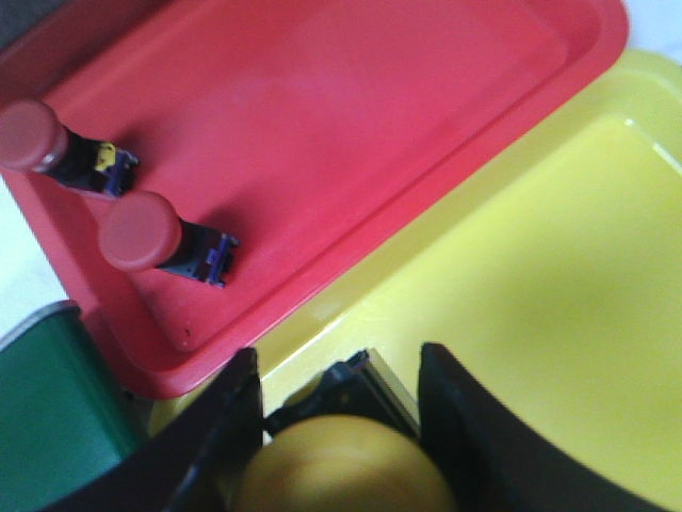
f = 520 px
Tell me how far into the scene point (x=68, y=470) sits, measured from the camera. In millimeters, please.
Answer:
Approximately 230 mm.
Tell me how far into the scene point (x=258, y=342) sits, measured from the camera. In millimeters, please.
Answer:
Approximately 270 mm.
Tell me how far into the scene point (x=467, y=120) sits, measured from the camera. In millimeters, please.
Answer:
Approximately 301 mm.
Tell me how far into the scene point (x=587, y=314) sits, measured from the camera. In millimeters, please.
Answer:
Approximately 268 mm.
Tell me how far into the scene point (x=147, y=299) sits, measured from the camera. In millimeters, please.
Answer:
Approximately 314 mm.
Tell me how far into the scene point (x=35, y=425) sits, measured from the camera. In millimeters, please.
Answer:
Approximately 237 mm.
